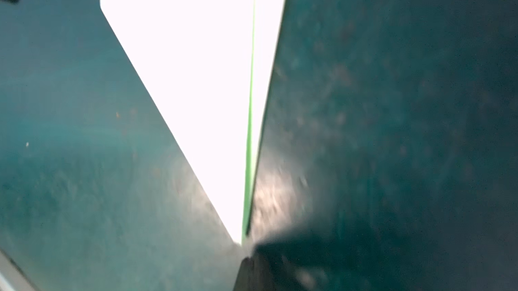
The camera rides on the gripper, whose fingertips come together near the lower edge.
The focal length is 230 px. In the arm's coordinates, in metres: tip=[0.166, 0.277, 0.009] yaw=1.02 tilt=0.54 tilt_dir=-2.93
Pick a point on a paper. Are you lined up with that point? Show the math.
Paper: at (196, 30)
Going straight down, the gripper lands at: (251, 264)
Error right in the image ≈ -0.025 m
Error up in the image ≈ 0.095 m
Image right, in the arm's axes = (cos(yaw), sin(yaw)) = (cos(1.02), sin(1.02)) = (0.523, 0.852)
Image up, in the arm's axes = (-sin(yaw), cos(yaw)) = (-0.852, 0.523)
Move = error right × image right + error up × image up = -0.025 × (0.523, 0.852) + 0.095 × (-0.852, 0.523) = (-0.094, 0.028) m
Goal = tip + move = (0.166, 0.277) + (-0.094, 0.028) = (0.072, 0.305) m
Distance to move = √((-0.094)² + 0.028²) = 0.098 m
Lined up (within 0.02 m)? 0.098 ≥ 0.02, so no
